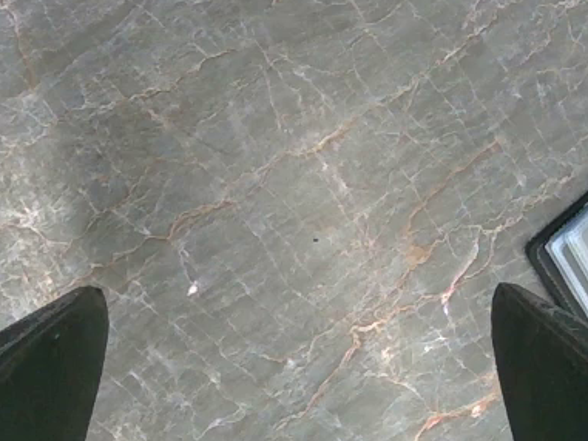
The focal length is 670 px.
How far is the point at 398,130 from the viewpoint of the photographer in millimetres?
305

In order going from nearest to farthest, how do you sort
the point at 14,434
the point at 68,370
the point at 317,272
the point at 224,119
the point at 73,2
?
the point at 14,434 < the point at 68,370 < the point at 73,2 < the point at 224,119 < the point at 317,272

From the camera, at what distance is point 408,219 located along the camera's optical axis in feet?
1.031

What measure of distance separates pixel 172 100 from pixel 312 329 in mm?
121

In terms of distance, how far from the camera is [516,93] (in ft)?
1.041

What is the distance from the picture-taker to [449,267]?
32.5cm

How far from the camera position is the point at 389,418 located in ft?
1.087

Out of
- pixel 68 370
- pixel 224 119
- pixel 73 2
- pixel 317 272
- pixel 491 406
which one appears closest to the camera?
pixel 68 370

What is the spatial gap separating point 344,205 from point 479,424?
0.459ft

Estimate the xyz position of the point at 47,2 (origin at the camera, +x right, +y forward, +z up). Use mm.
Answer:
(-96, 260, 85)

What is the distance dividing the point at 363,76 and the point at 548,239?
126 mm

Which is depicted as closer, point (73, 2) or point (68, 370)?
point (68, 370)

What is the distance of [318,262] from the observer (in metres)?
0.307

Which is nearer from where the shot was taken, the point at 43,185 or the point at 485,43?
the point at 43,185

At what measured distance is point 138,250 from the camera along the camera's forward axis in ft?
0.937

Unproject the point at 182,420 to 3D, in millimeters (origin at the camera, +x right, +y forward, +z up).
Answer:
(-50, 304, -91)

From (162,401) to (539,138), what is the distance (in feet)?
0.714

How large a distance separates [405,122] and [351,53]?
41 mm

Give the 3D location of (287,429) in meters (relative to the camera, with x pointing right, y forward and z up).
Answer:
(-0.003, 0.318, -0.099)

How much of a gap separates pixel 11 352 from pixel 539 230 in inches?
11.21

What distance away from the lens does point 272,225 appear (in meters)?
0.298

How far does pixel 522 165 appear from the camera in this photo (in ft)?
1.066

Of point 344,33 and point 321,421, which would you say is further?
point 321,421
